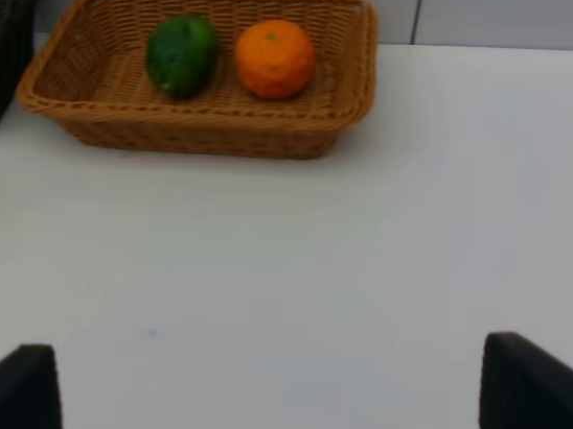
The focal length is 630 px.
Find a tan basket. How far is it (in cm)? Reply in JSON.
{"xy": [208, 128], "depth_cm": 52.0}
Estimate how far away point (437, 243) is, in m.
0.482
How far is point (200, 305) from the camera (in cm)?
45.6
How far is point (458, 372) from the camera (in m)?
0.407
